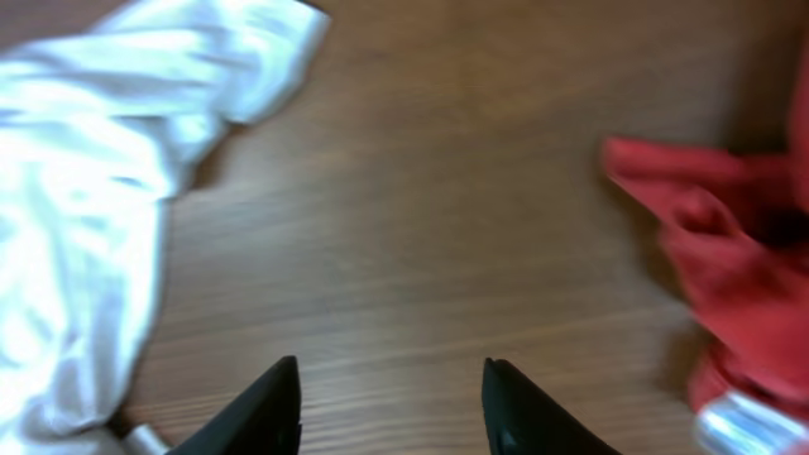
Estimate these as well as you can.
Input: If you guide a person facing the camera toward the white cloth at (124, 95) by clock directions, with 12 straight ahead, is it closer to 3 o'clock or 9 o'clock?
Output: 3 o'clock
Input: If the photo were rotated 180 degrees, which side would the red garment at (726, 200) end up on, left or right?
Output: left
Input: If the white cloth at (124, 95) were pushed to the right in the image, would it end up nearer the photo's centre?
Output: yes
